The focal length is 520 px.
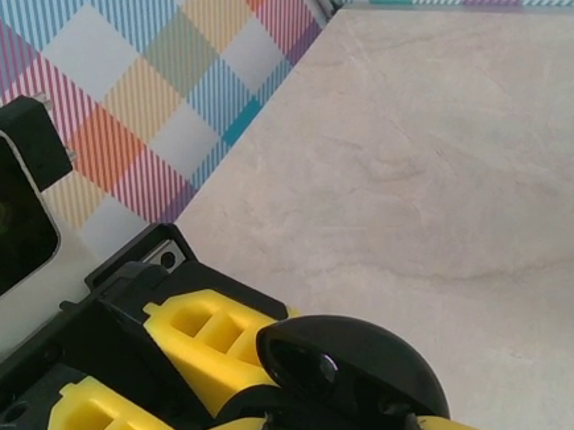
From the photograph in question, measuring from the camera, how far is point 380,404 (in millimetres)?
109

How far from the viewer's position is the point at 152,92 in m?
0.754

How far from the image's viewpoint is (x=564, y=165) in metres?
0.461

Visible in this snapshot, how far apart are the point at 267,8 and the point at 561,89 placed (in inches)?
19.09

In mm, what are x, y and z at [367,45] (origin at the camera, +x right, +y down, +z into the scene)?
(114, -238, 739)

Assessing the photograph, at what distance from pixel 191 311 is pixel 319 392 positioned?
0.048 meters

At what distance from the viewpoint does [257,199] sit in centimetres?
68.1

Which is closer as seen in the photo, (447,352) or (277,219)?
(447,352)

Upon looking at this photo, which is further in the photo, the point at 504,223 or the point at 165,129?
the point at 165,129

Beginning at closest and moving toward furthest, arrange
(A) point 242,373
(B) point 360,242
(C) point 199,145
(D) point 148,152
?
(A) point 242,373 < (B) point 360,242 < (D) point 148,152 < (C) point 199,145

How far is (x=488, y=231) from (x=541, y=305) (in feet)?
0.295

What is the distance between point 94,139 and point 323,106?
0.311 m

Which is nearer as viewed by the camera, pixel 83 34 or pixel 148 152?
pixel 83 34

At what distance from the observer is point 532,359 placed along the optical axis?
0.382m

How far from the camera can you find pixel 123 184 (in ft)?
2.503

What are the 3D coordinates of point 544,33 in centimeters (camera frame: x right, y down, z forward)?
(28.7, -20.3, 56.8)

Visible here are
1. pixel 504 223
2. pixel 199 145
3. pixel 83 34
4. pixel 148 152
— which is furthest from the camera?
pixel 199 145

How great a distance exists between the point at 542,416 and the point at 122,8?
0.668 metres

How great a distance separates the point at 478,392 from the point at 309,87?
505 millimetres

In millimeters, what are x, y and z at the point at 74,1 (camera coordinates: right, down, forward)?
(-255, -256, 663)

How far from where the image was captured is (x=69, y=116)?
69.3 cm

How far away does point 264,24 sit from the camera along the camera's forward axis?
84.0 cm

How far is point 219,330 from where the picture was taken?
13.8cm
